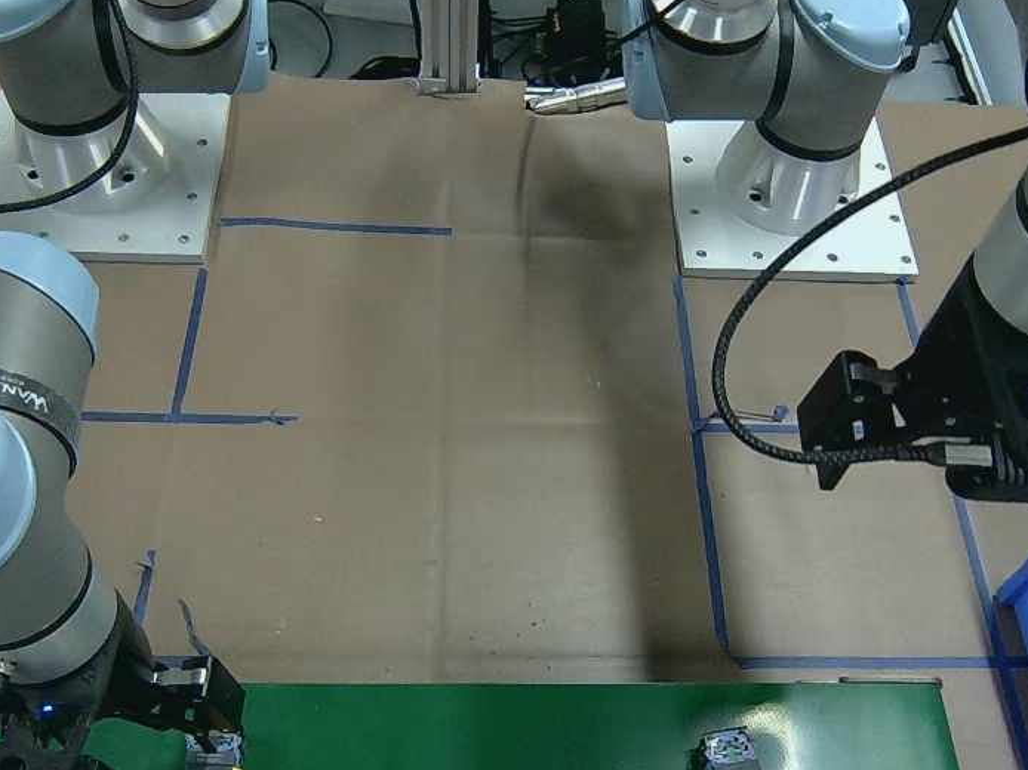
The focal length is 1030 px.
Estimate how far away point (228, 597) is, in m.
0.876
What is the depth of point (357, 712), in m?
0.758
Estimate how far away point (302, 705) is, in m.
0.761
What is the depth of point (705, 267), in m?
1.077
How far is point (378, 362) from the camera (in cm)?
100.4
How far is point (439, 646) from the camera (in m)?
0.860
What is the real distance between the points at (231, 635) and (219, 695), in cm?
24.6
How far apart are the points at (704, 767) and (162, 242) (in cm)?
74.2
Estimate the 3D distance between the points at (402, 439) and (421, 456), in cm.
2.6
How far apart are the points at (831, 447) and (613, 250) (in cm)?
58.7
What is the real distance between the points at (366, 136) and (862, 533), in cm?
69.1
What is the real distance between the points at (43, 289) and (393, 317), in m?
0.540
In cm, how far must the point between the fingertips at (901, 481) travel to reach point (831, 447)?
7.1
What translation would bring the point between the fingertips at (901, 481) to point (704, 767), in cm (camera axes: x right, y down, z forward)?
-9.0, 20.2, 14.1
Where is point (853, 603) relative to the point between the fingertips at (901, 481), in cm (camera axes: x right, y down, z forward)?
6.9, 9.8, 29.9
